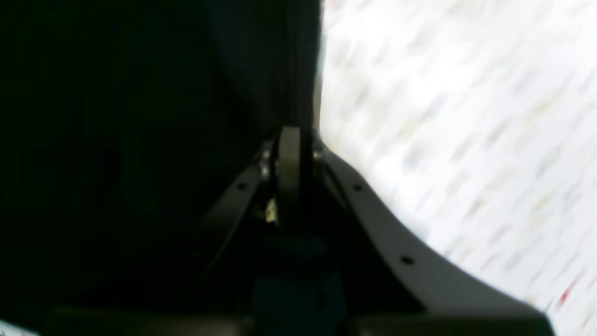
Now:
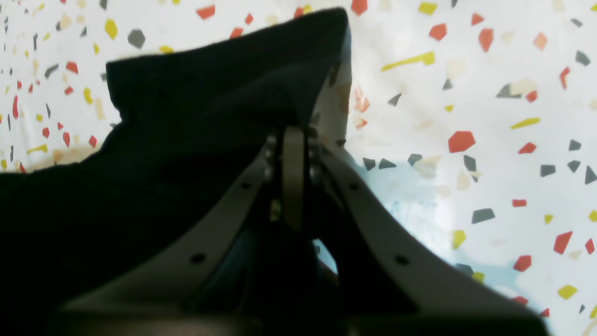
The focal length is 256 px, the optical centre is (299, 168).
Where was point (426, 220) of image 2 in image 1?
[387, 108]
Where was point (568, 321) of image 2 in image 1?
[489, 206]
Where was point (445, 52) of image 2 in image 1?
out of view
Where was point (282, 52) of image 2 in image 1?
out of view
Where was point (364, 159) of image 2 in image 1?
[338, 39]
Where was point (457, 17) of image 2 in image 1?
out of view
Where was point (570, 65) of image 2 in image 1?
out of view
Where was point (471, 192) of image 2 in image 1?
[429, 82]
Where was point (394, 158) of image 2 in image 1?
[366, 41]
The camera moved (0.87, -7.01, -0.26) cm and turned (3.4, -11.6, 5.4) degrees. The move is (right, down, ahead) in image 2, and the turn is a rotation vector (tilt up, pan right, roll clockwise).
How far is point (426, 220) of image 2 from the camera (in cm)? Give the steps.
Match in image 1: (387, 108)
Lens distortion: small
Corrected for the turn = (387, 108) rotated by (-3.4, 11.6, -5.4) degrees = (442, 108)
Shift in y = 108 - 220 = -112 px
Pixels from centre = 108 - 168 = -60 px
Depth = (focal length * move down - pixels from centre * move ahead) / shift = (256 * (-7.01) - (-60) * (-0.26)) / (-112) = (-1794.56 - 15.6) / (-112) = -1810.16 / (-112) = 16.2 cm
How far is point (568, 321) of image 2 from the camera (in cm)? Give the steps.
Match in image 1: (489, 206)
Lens distortion: too large to triangulate
Estimated depth ≈ 15.1 cm
